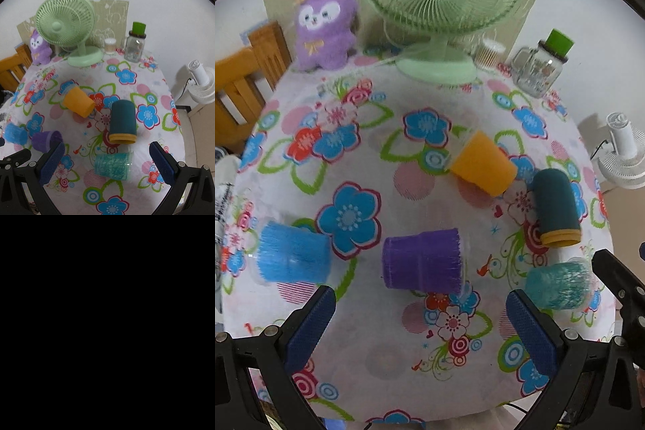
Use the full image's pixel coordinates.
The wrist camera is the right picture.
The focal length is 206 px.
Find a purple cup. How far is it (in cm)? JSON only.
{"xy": [422, 258], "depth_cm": 17.9}
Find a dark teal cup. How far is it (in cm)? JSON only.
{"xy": [554, 206], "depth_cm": 23.0}
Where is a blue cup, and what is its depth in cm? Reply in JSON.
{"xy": [292, 253], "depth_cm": 16.8}
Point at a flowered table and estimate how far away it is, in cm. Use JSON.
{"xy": [384, 330], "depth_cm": 21.5}
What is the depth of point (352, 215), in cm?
24.2
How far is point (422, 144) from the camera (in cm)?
27.7
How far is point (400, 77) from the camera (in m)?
0.313
